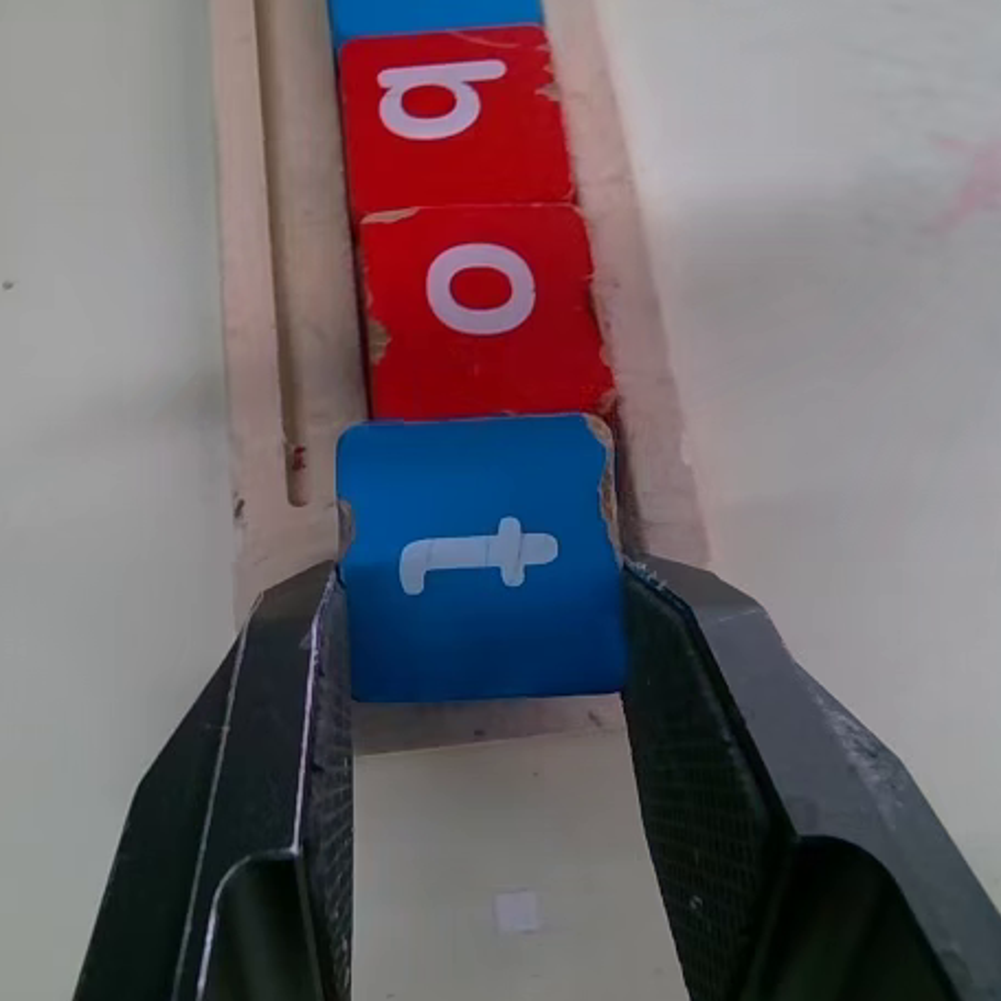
What width must the gripper clear to close on the blue block near x=479, y=565? Answer: 3.0 cm
What's the camera depth reading for the blue block near x=479, y=565? Answer: 9.3 cm
